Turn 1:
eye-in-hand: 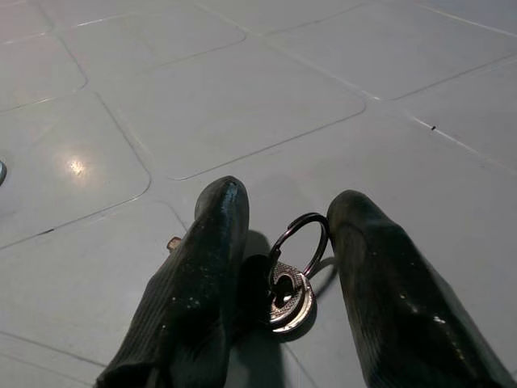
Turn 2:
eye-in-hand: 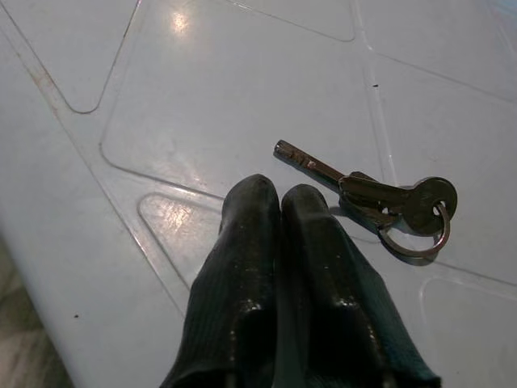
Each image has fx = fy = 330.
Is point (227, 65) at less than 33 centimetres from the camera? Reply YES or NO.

YES

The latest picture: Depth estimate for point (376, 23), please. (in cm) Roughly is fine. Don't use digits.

nineteen centimetres

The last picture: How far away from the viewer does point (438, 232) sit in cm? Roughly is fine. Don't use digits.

twelve centimetres

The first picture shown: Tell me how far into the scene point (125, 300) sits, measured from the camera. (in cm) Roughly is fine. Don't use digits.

ten centimetres

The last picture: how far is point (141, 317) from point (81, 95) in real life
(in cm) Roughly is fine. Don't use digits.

eight centimetres

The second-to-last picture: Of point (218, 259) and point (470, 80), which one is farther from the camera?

point (470, 80)

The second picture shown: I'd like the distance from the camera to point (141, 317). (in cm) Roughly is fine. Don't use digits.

eight centimetres

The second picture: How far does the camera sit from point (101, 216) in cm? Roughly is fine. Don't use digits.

nine centimetres

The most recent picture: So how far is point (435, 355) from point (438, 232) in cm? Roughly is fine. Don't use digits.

four centimetres

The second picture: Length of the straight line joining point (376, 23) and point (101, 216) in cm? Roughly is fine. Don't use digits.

nineteen centimetres

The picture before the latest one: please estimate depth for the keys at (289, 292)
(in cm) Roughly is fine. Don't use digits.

ten centimetres

